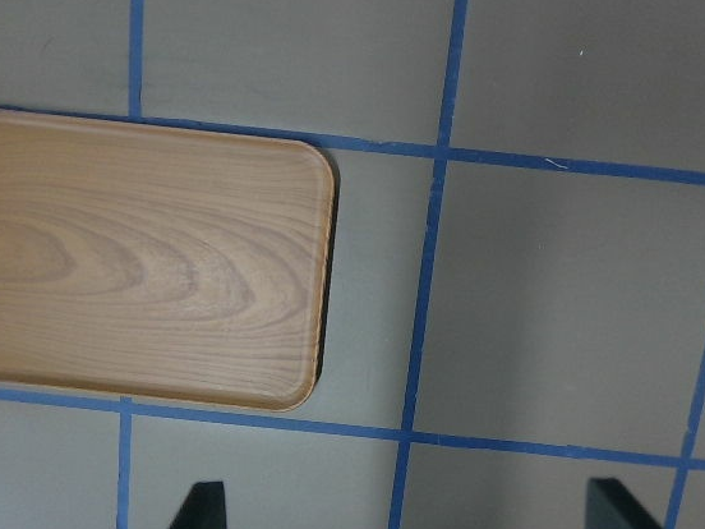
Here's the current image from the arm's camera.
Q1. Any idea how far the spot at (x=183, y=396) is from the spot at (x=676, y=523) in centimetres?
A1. 44.7 cm

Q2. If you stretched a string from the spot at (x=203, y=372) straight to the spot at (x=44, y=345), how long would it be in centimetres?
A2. 13.7 cm

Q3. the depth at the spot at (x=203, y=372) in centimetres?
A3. 50.1 cm

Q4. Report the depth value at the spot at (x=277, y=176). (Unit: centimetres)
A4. 47.4 cm

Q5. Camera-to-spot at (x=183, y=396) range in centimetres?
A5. 50.5 cm

